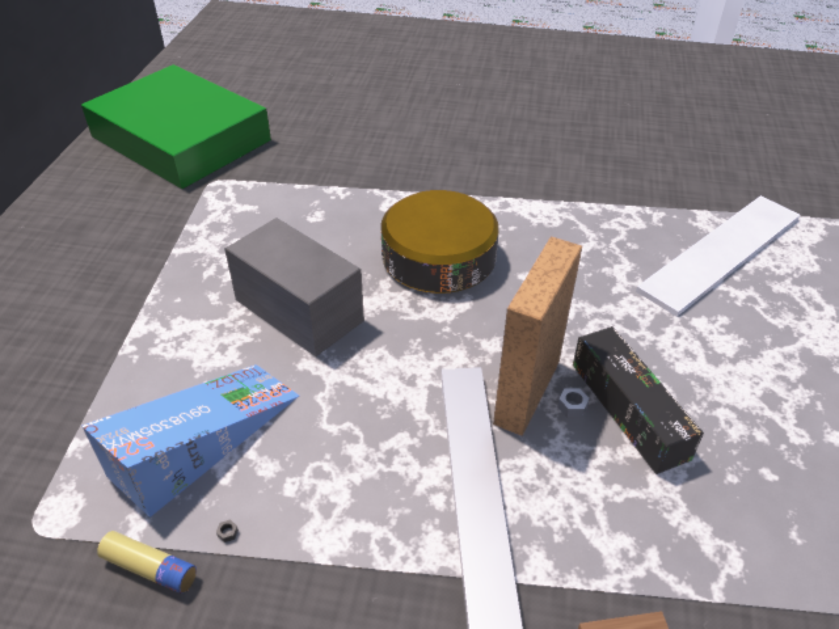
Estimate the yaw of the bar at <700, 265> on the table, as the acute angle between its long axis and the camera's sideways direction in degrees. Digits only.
42
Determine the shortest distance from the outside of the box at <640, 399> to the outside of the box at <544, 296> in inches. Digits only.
0.3
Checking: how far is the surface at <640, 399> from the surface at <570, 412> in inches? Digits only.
1.7
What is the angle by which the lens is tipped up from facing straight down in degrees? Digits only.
46
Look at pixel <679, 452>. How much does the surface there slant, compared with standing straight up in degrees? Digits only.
0
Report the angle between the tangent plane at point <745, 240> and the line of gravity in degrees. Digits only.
90
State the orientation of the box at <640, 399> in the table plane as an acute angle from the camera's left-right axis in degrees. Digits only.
67
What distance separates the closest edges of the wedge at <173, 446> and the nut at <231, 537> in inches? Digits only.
1.3
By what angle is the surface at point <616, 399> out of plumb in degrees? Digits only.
0
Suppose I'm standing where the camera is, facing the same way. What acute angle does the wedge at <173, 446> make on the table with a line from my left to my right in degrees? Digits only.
50
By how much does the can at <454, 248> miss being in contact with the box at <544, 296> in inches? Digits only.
2.8
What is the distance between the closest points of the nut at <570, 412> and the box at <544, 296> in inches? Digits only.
0.4
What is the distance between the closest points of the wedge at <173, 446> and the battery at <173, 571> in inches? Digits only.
0.7
